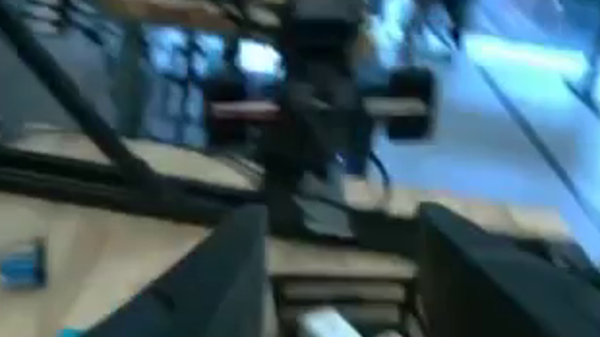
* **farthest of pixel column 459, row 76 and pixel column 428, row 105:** Pixel column 459, row 76.
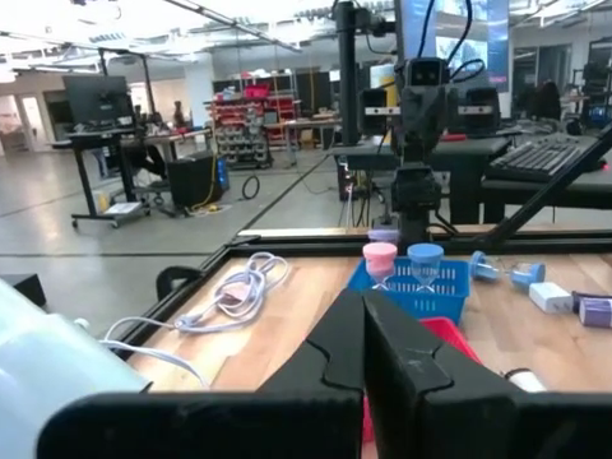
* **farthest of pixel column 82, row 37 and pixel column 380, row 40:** Pixel column 82, row 37.
